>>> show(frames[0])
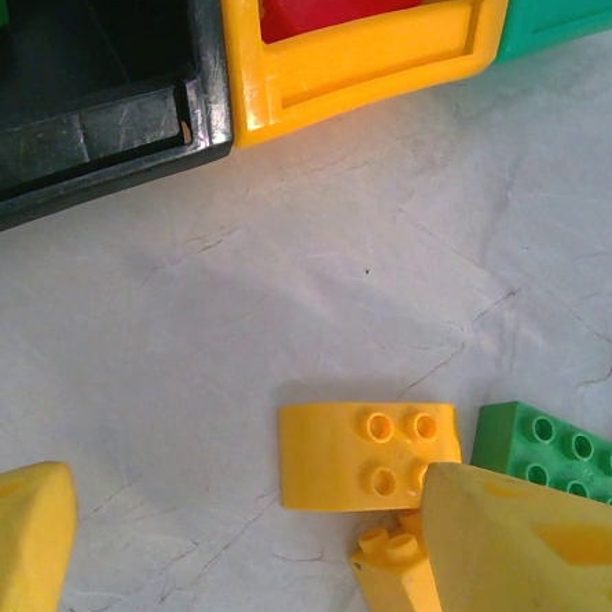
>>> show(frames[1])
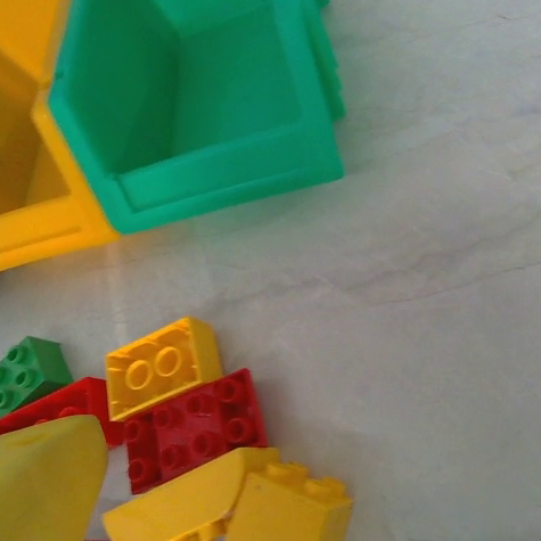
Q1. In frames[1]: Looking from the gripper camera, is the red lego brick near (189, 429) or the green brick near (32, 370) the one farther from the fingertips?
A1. the green brick

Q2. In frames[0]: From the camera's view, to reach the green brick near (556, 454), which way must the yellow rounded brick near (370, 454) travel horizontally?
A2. right

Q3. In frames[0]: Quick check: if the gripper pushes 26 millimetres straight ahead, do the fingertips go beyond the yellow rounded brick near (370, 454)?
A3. no

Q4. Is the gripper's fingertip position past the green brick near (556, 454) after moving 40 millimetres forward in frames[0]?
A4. no

